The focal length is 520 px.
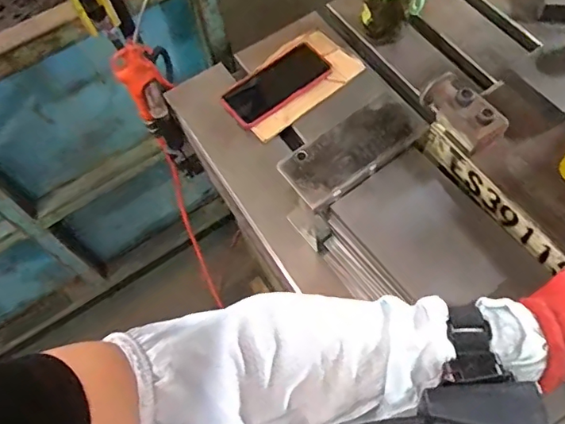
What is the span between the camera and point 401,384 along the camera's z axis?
1.077 ft

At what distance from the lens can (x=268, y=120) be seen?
0.76m

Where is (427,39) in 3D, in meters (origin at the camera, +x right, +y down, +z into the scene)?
(0.224, -0.267, 0.799)

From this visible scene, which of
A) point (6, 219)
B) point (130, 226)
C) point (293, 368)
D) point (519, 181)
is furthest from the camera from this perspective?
point (130, 226)

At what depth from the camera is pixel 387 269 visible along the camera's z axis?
579 millimetres

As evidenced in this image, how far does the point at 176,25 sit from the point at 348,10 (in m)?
0.43

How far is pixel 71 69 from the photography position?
40.64 inches

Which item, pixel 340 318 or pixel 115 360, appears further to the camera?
pixel 340 318

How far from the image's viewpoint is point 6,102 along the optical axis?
1.02m

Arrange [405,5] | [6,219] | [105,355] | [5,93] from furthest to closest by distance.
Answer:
[6,219] > [5,93] > [405,5] > [105,355]

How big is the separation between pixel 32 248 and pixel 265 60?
2.860 feet

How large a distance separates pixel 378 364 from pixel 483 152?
34.1 centimetres

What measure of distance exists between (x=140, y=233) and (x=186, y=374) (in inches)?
53.40

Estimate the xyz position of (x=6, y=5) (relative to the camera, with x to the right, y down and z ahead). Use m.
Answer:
(-0.919, -0.686, 1.721)

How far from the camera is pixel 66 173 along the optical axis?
1214mm

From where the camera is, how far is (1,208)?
1139mm

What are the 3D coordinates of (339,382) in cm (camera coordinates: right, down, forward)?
(3.6, 10.9, 33.2)

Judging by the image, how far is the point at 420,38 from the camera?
80.0 centimetres

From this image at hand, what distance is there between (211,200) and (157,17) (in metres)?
0.72

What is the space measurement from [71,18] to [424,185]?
69.1 centimetres

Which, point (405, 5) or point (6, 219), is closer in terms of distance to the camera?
point (405, 5)

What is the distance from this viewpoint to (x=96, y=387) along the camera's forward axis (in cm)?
28.1

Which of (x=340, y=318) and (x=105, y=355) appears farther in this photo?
(x=340, y=318)
